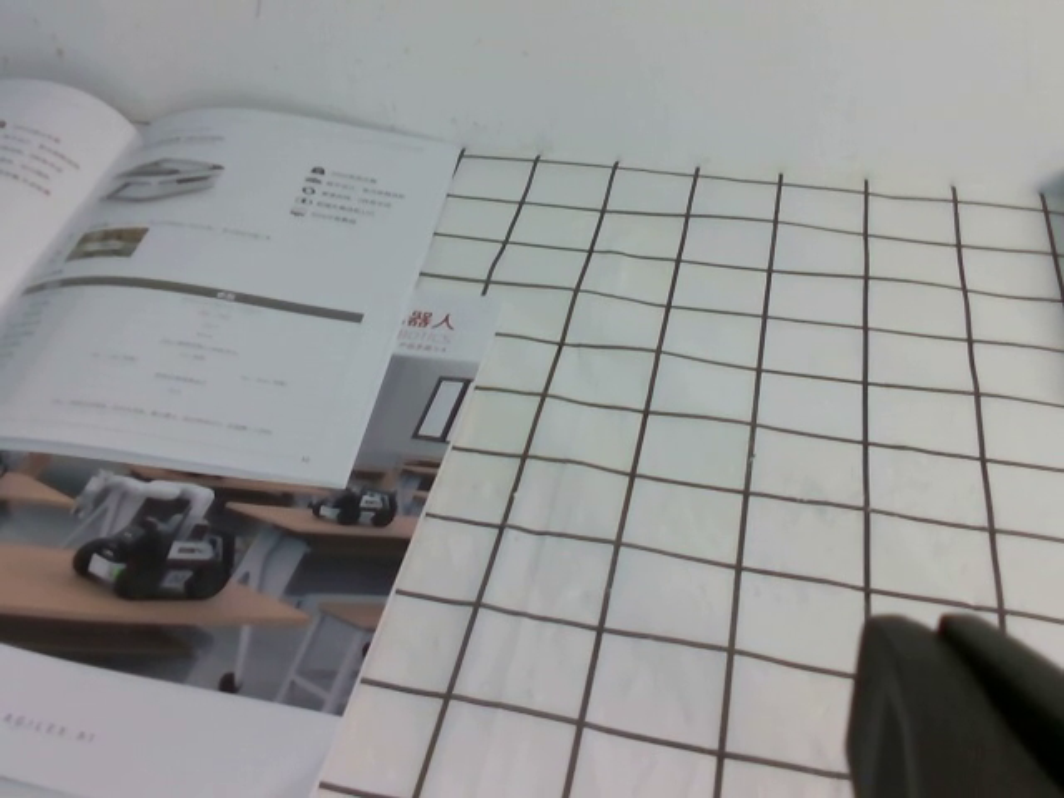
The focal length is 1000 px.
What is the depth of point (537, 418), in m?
0.454
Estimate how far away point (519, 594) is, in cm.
38.8
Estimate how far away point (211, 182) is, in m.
0.576
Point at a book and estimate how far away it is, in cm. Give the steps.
Position in the image: (218, 283)
Opposite edges: (39, 268), (404, 314)
Apparent size = √((404 - 39)² + (314 - 268)²) = 368 px
True size ≈ 19.6 cm
Distance = focal length · true size / apparent size = 1000 · 19.6 / 368 = 53.3 cm
